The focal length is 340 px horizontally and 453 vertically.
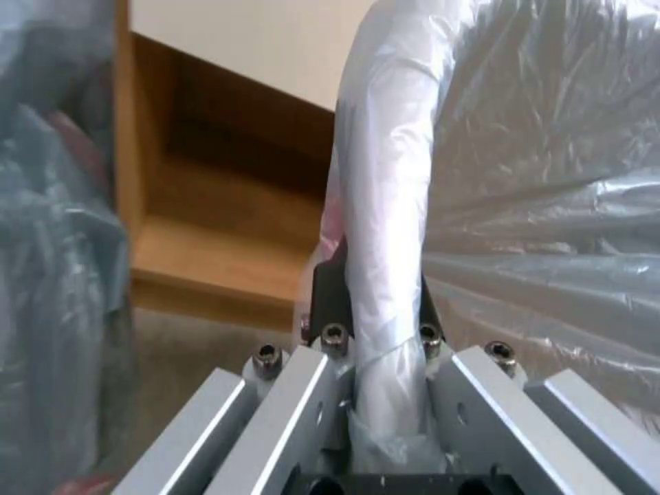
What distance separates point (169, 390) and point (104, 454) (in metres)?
0.08

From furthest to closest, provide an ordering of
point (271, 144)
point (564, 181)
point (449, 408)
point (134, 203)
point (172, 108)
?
point (271, 144), point (172, 108), point (134, 203), point (564, 181), point (449, 408)

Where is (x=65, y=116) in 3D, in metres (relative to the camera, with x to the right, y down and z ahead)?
(-0.300, -0.112, 0.380)

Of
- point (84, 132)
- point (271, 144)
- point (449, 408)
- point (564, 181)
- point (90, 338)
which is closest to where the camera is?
point (449, 408)

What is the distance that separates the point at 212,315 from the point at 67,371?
0.590 feet

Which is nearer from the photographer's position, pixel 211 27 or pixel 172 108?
pixel 211 27

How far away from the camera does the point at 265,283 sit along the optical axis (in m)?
0.44

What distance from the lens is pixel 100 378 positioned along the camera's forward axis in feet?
1.04

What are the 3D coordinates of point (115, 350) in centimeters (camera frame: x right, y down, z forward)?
(-22.2, 8.0, 34.7)

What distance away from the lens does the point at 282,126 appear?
637 millimetres

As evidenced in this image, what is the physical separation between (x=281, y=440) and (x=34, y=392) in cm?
29.7

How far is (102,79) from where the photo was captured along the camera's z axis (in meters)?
0.41

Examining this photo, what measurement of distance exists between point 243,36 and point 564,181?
0.748ft

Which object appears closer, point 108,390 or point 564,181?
point 564,181

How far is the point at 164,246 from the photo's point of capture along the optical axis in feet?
1.35

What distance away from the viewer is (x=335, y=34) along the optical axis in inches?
10.40

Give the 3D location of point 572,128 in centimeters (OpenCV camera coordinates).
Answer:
(12.4, -4.5, 17.0)

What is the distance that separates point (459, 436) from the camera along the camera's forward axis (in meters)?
0.09

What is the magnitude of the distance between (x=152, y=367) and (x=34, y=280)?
0.16m

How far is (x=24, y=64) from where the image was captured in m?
0.31

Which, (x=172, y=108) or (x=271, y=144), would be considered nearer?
(x=172, y=108)

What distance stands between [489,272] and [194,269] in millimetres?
334

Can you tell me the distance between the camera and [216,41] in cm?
25.4
